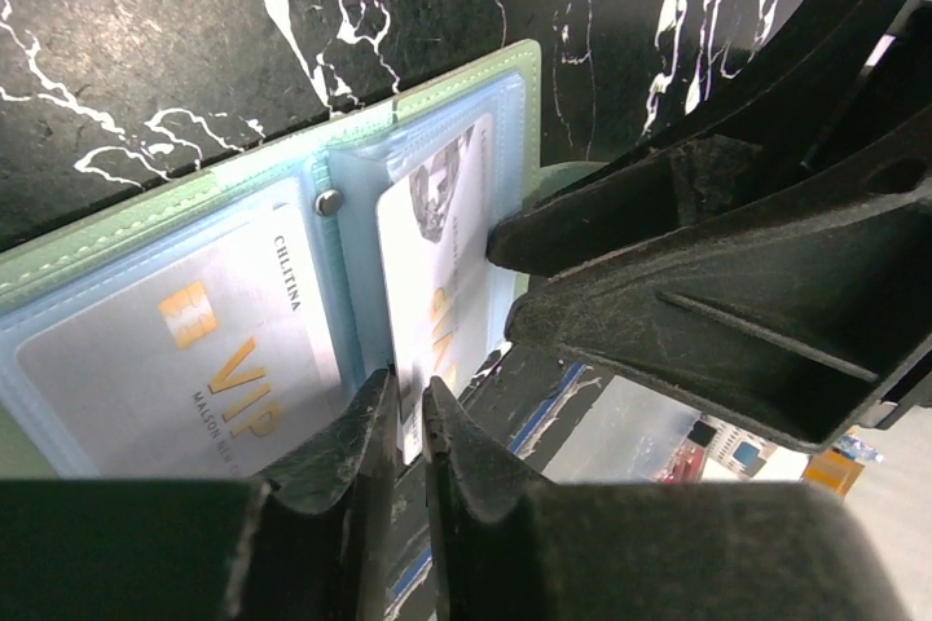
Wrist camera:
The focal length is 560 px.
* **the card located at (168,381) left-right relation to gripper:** left
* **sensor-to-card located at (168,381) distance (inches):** 4
